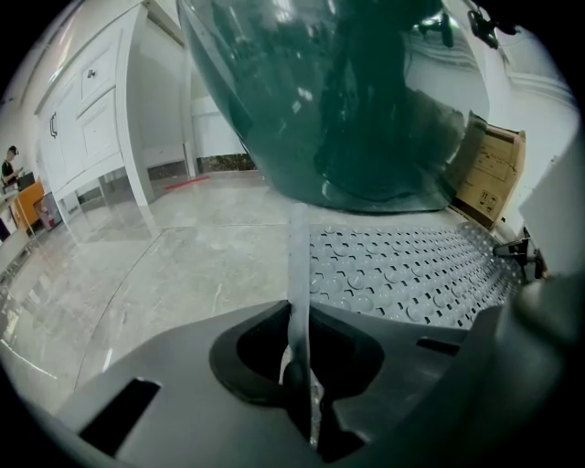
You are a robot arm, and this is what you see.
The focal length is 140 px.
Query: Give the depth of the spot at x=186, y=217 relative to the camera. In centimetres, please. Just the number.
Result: 28.1
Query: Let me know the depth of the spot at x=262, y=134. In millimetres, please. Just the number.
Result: 257
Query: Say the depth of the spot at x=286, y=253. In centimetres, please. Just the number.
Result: 20.0
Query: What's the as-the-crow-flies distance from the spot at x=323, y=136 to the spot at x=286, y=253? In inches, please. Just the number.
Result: 8.5
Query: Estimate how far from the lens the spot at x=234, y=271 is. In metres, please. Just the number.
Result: 0.169
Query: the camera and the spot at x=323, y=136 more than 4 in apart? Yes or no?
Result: Yes
